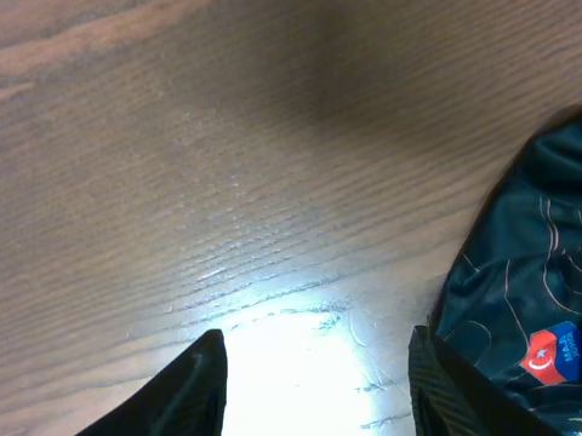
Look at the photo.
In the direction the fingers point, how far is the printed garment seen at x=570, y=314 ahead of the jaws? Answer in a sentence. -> The fingertips would draw even with the printed garment seen at x=570, y=314 after a forward move of 10.5 cm.
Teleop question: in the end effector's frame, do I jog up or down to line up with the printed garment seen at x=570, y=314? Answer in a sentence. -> In the end effector's frame, the vertical direction toward the printed garment seen at x=570, y=314 is down.
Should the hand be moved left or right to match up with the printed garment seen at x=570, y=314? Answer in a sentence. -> Measured against the claw, the printed garment seen at x=570, y=314 lies right.
